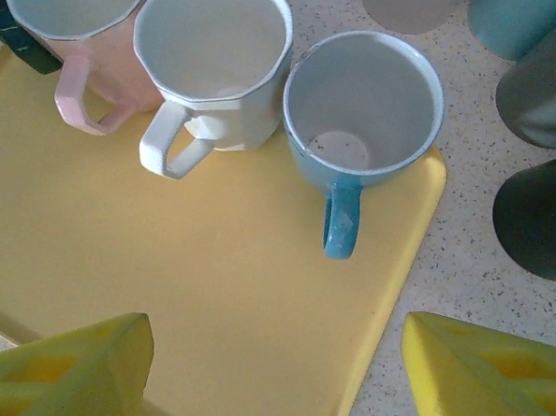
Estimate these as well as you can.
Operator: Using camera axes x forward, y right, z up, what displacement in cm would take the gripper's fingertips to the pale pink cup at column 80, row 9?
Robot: 12.4, -11.5, 14.6
